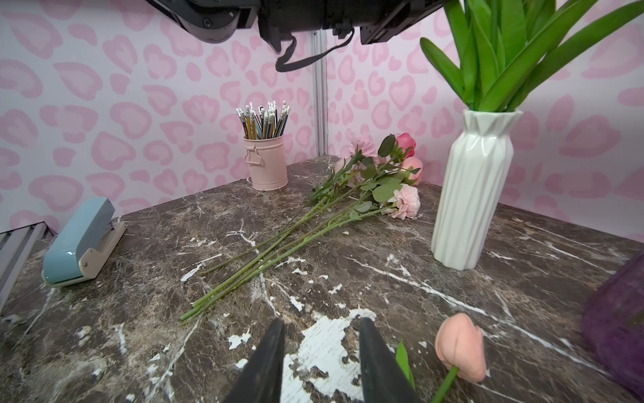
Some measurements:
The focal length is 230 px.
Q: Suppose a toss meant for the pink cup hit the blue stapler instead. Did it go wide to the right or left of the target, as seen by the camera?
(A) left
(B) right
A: A
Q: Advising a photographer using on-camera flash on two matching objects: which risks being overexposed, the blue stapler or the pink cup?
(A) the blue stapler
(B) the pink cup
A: A
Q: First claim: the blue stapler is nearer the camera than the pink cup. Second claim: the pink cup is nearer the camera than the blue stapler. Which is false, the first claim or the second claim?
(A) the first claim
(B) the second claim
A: B
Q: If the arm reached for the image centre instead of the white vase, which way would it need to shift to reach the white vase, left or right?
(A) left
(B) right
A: B
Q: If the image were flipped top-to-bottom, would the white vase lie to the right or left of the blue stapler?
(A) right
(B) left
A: A
